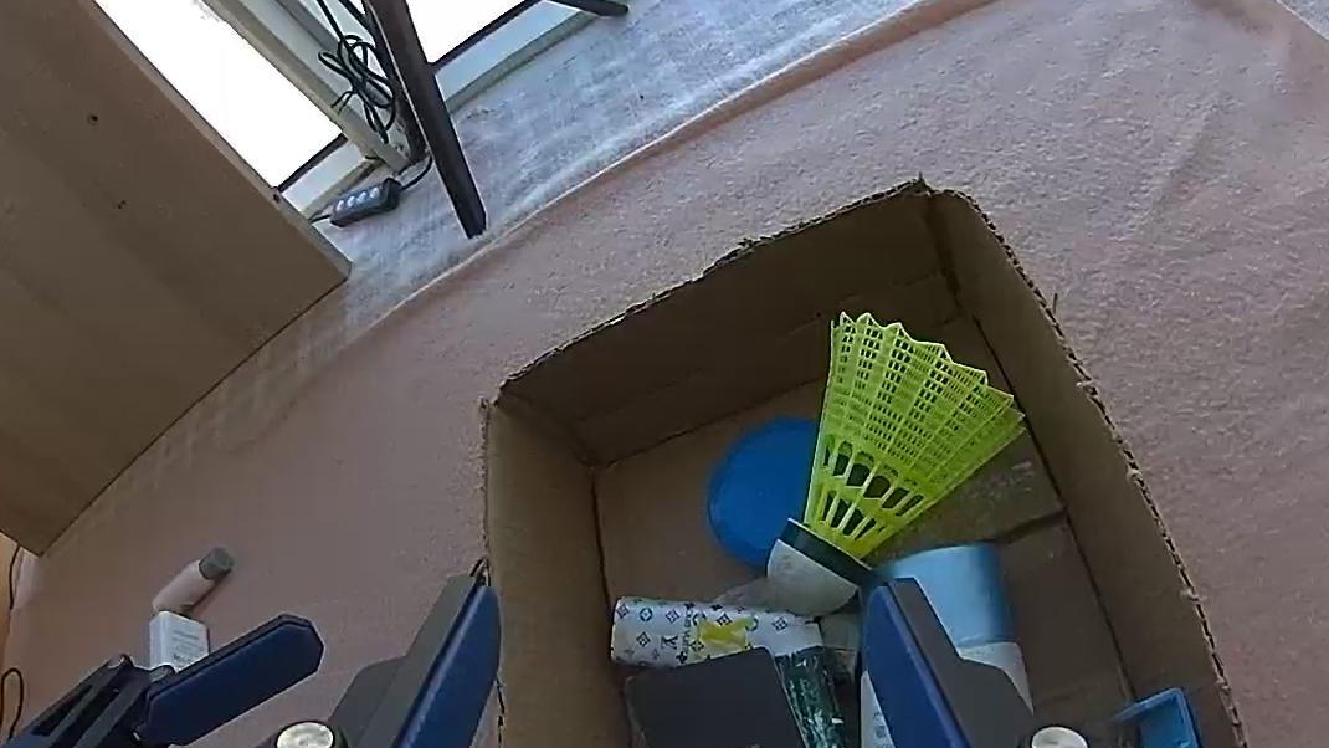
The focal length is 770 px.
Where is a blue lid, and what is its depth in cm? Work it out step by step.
Position in the image: (762, 477)
Edge pixels: (719, 544), (809, 420)
Apparent span = sqrt((809 - 719)^2 + (544 - 420)^2) = 153 px
Real span ≈ 4.8 cm
Distance from the camera = focal length * real span / apparent span = 770 * 4.8 / 153 = 24.2 cm
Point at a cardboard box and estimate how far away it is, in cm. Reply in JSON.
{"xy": [610, 433], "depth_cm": 28.0}
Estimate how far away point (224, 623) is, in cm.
37.7
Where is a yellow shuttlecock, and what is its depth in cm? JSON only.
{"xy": [907, 421], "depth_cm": 18.6}
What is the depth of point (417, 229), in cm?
46.1
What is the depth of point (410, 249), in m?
0.45
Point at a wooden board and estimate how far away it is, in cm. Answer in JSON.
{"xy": [30, 259], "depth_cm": 39.6}
